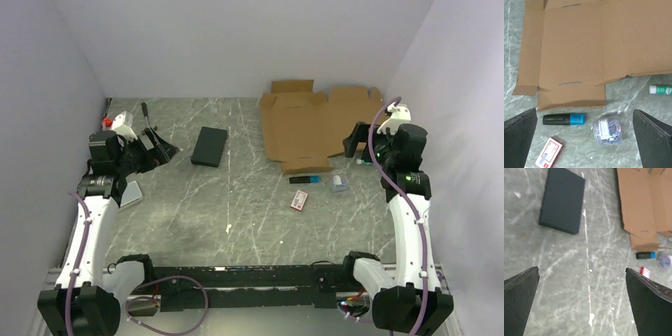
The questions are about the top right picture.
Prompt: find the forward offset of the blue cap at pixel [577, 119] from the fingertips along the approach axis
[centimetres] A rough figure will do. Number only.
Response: 12

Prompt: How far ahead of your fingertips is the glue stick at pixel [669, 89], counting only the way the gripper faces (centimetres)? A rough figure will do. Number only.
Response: 16

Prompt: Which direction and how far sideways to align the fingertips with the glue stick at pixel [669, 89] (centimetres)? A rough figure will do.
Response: 18 to the right

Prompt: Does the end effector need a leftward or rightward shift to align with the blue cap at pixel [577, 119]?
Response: left

